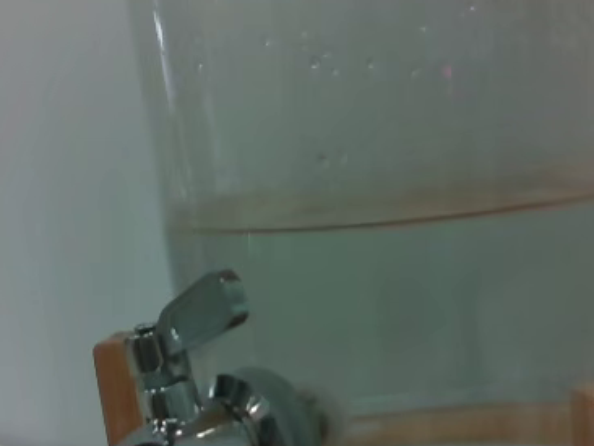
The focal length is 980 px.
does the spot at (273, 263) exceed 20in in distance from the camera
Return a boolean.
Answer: false
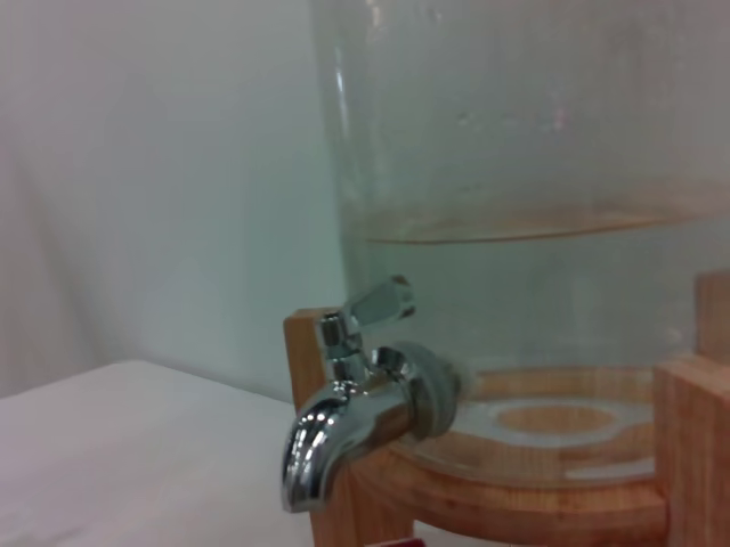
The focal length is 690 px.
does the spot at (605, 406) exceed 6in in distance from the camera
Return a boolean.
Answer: true
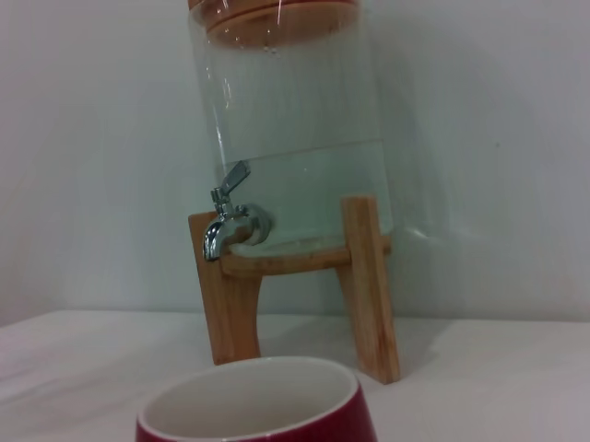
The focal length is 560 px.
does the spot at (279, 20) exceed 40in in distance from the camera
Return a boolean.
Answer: false
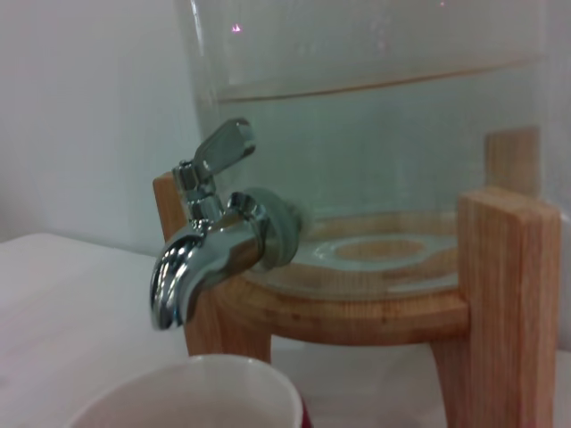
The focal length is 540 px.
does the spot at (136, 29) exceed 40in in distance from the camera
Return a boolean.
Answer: false
